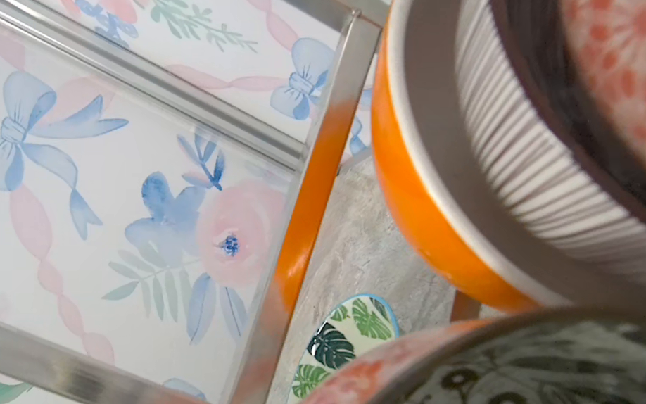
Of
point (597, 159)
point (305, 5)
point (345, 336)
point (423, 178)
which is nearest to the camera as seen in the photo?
point (597, 159)

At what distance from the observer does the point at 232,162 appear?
656mm

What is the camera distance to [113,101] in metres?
0.599

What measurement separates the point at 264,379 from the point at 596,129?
0.097 metres

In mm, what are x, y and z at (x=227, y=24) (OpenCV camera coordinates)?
(-102, -166, 506)

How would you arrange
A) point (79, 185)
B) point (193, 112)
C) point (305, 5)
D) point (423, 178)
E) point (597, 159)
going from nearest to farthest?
point (597, 159)
point (423, 178)
point (305, 5)
point (79, 185)
point (193, 112)

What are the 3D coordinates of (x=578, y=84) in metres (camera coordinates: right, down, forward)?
(0.042, -0.017, 0.096)

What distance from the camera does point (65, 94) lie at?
0.574 m

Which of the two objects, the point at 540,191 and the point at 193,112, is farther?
the point at 193,112

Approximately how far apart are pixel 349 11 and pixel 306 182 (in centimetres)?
7.0

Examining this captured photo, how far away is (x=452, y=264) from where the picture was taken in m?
0.119

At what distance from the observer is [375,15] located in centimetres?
20.3

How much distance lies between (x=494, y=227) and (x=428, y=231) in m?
0.015

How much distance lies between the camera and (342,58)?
192 mm

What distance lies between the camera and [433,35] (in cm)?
12.8

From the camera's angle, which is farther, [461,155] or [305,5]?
[305,5]

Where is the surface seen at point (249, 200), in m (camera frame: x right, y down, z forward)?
(-0.106, -0.001, 0.656)

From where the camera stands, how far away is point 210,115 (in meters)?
0.630

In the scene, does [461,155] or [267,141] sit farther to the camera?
[267,141]

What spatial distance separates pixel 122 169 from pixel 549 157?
0.575m

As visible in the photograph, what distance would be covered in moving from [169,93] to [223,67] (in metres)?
0.091

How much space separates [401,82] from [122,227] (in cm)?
53.0

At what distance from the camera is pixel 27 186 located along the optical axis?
1.741ft
